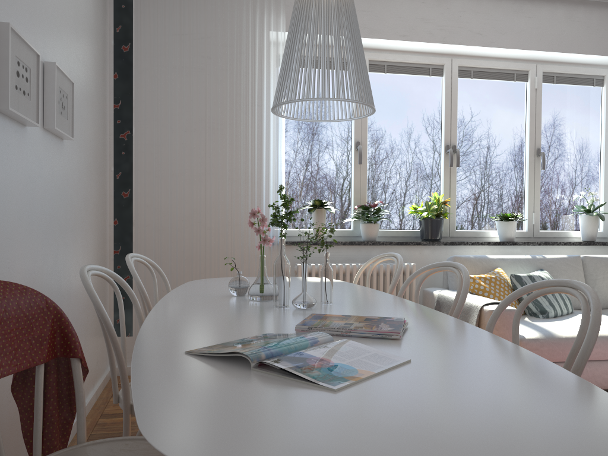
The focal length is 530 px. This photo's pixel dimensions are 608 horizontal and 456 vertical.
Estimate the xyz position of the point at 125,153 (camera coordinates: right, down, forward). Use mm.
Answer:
(-1234, -579, 3640)

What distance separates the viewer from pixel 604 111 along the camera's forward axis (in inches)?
179

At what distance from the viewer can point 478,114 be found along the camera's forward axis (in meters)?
4.37

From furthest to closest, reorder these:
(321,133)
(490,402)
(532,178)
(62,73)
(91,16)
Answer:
(532,178)
(321,133)
(91,16)
(62,73)
(490,402)

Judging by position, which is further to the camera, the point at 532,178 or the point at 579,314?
the point at 532,178

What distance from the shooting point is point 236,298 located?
6.56 ft

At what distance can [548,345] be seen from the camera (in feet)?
9.74

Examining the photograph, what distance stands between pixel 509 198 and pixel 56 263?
355 cm

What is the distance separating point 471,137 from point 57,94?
3250mm

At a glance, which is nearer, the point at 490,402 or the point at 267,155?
the point at 490,402

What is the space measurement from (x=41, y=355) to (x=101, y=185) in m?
2.30

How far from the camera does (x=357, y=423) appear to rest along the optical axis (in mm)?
748

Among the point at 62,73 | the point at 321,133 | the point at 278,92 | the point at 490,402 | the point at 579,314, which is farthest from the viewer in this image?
the point at 321,133

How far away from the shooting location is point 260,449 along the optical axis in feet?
2.16

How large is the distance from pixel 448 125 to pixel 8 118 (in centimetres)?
335

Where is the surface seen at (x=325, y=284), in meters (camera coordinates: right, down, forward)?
(0.08, 0.17, 1.87)

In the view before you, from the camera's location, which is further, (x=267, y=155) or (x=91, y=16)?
(x=267, y=155)

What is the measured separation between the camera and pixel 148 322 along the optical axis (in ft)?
4.93

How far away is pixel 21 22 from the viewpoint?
6.23ft

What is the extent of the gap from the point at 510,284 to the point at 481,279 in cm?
27

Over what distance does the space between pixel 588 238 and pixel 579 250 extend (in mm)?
182

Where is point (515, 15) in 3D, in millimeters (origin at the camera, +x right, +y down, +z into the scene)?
(1655, -1736, 4127)

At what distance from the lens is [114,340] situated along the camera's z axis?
1.52 meters
